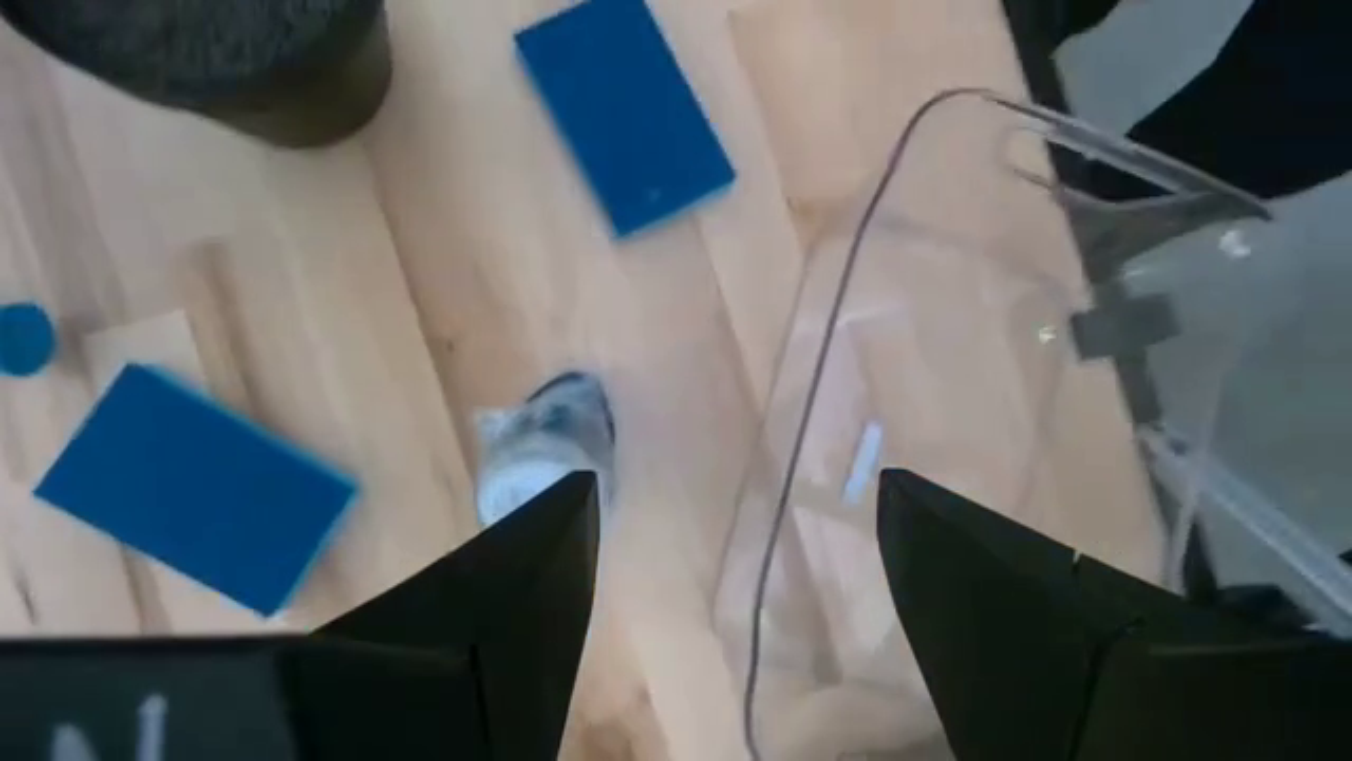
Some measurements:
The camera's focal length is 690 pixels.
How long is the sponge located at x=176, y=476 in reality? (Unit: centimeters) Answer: It's 10.7 cm long.
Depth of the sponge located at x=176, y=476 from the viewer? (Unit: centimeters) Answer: Close to 28.1 cm.
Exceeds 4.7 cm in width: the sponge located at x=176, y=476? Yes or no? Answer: yes
